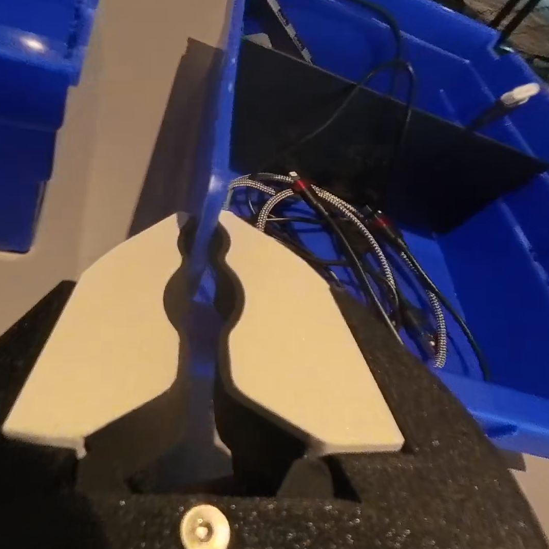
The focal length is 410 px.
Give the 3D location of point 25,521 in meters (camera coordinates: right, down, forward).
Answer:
(-0.030, 0.029, 0.047)

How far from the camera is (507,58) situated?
32.4 centimetres

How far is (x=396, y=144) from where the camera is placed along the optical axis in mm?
255

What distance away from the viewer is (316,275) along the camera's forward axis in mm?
99

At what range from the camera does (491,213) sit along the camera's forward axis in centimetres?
29.0

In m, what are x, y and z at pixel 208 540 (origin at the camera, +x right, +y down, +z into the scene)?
(-0.009, 0.033, 0.053)

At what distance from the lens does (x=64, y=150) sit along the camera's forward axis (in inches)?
8.36

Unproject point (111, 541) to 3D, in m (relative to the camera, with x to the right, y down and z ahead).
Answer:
(-0.019, 0.031, 0.048)

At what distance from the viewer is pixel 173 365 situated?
7.3 centimetres

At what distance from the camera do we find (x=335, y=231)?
0.819ft

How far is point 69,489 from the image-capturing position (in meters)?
0.055

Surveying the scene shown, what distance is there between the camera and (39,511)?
1.89 inches
